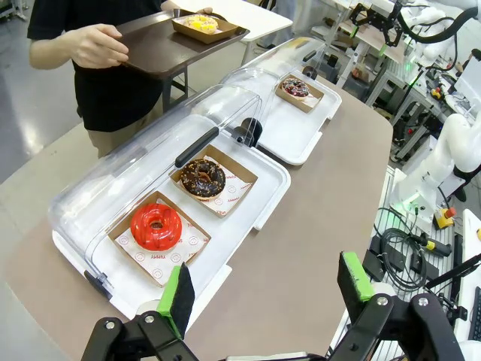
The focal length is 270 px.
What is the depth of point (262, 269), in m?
0.548
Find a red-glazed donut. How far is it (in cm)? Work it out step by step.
Position in the image: (155, 225)
Edges: (131, 227), (181, 227)
Size in pixels = 181 − 131 = 50 px
Actual size ≈ 9.3 cm
Distance from the camera = focal length × actual size ÷ size in pixels = 270 × 9.3 ÷ 50 = 50.2 cm
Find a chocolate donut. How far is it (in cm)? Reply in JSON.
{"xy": [203, 177], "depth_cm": 59.1}
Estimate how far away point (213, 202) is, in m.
0.586
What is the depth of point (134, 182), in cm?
54.6
